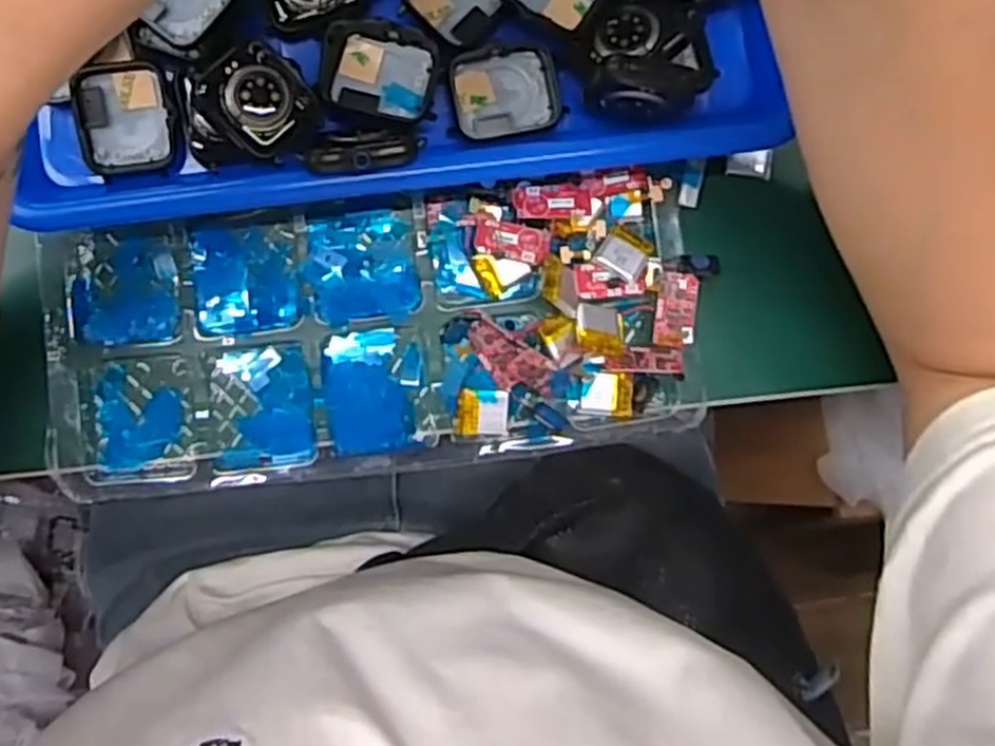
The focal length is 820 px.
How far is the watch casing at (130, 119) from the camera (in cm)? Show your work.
Edges: (124, 62), (124, 176)
Actual size ≈ 4.5 cm
Size in pixels = 176 - 62 = 114 px
Distance = focal length · actual size / size in pixels = 820 · 4.5 / 114 = 32.4 cm
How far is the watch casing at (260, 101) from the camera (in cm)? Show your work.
Edges: (189, 101), (315, 101)
Actual size ≈ 4.8 cm
Size in pixels = 315 - 189 = 126 px
Distance = focal length · actual size / size in pixels = 820 · 4.8 / 126 = 31.2 cm
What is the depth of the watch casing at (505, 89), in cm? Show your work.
Edges: (450, 94), (561, 94)
Actual size ≈ 4.4 cm
Size in pixels = 561 - 450 = 111 px
Distance = focal length · actual size / size in pixels = 820 · 4.4 / 111 = 32.5 cm
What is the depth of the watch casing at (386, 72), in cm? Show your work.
Edges: (320, 72), (438, 72)
Actual size ≈ 4.6 cm
Size in pixels = 438 - 320 = 118 px
Distance = focal length · actual size / size in pixels = 820 · 4.6 / 118 = 32.0 cm
